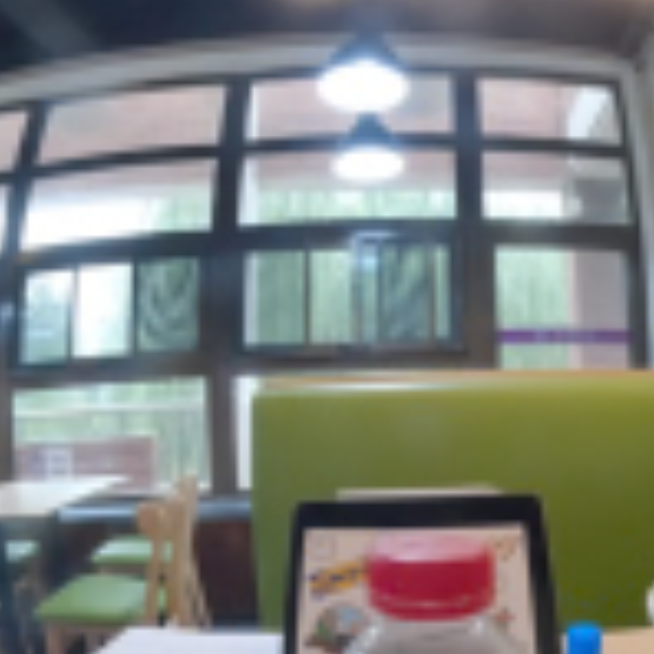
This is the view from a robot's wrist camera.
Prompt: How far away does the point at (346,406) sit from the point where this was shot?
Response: 1.09 m

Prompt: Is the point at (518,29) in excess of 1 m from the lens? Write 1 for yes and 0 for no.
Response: 1

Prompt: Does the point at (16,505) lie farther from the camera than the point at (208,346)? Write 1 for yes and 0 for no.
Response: 0

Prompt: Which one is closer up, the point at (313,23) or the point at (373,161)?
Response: The point at (373,161)

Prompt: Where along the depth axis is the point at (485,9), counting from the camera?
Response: 2.84 m

